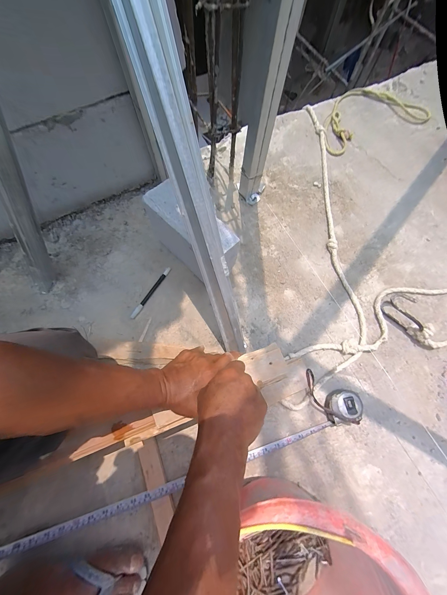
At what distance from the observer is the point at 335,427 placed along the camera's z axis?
0.487m

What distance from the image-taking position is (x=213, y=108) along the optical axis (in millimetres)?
472

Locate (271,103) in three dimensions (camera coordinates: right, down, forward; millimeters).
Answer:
(84, -341, 419)

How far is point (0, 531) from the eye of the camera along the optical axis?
43.5 centimetres

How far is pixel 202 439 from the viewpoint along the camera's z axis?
255mm

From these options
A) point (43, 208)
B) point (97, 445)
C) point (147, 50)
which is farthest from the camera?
point (43, 208)

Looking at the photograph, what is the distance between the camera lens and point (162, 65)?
21.1cm

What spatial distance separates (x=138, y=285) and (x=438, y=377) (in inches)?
27.71

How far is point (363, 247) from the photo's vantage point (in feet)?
2.022

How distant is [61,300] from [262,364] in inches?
19.17

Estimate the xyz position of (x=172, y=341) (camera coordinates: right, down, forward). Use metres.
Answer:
(-0.114, 0.099, 0.533)

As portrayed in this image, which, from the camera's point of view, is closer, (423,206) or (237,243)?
(237,243)

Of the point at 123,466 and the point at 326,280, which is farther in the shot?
the point at 326,280

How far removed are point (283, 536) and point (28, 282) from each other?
75.3 centimetres

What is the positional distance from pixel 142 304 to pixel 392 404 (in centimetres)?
58.4

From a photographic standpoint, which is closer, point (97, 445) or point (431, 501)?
point (97, 445)

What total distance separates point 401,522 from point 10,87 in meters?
1.160

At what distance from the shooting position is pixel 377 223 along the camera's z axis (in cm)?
63.7

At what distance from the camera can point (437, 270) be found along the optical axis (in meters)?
0.601

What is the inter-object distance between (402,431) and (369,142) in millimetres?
810

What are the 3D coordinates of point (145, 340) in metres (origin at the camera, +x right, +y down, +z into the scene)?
(-0.173, 0.096, 0.529)

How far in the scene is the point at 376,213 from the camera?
25.55 inches

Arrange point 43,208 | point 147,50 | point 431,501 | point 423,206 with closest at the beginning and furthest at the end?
point 147,50
point 431,501
point 43,208
point 423,206
